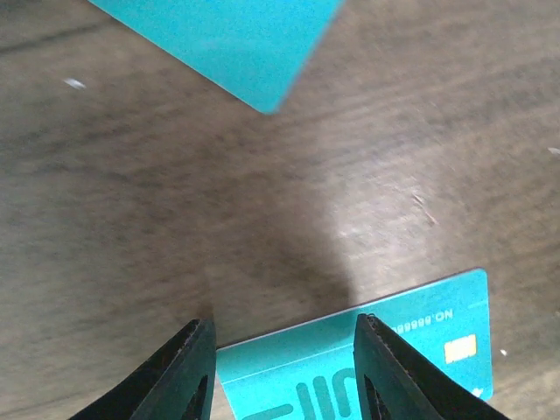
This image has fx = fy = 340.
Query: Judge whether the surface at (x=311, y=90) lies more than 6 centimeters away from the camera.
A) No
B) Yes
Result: B) Yes
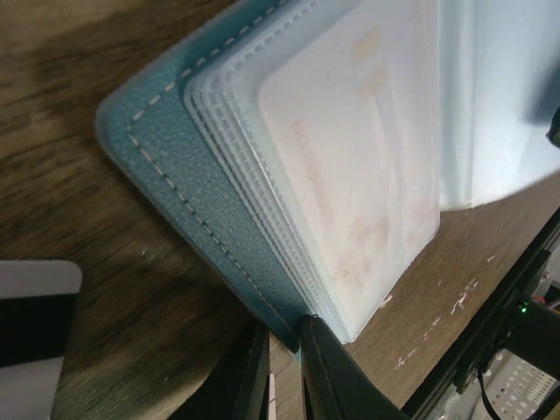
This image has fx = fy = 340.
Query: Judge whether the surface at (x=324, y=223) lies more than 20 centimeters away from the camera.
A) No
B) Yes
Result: A) No
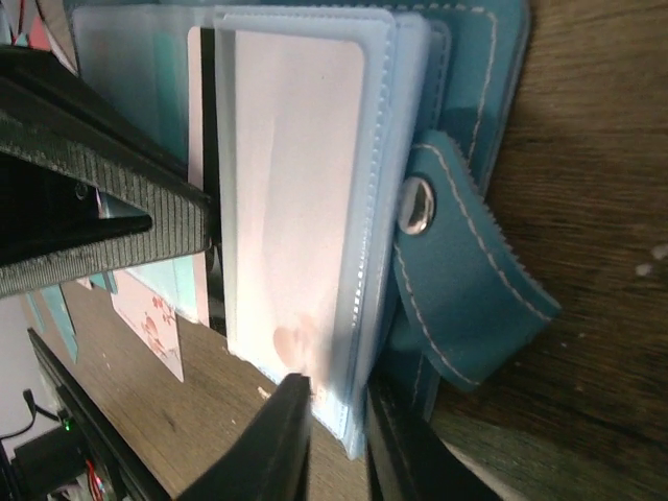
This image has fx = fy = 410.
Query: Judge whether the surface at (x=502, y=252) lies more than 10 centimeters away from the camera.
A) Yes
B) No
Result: B) No
